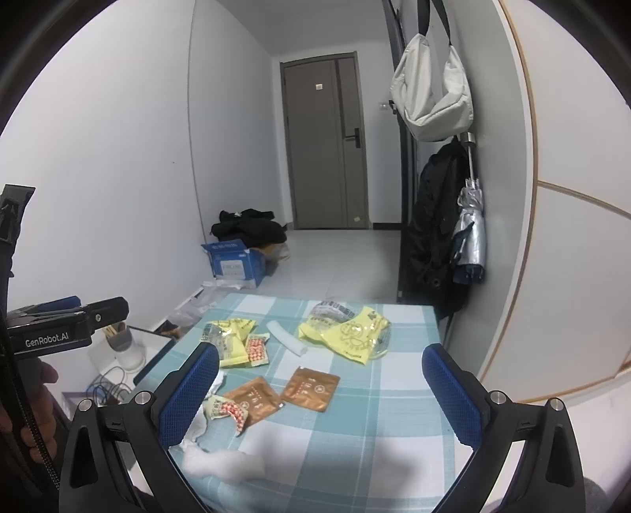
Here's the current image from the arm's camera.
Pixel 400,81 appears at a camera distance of 16 inches.
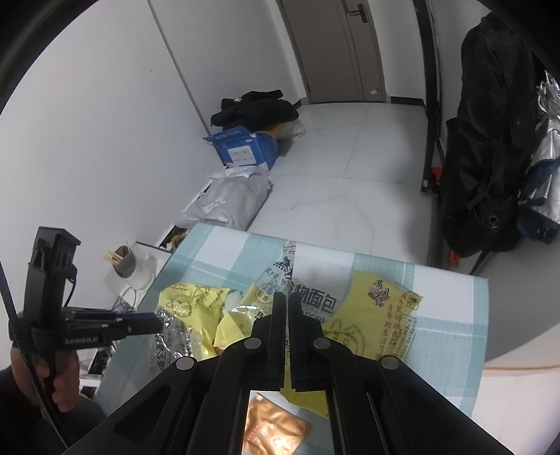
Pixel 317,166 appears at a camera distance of 46 inches.
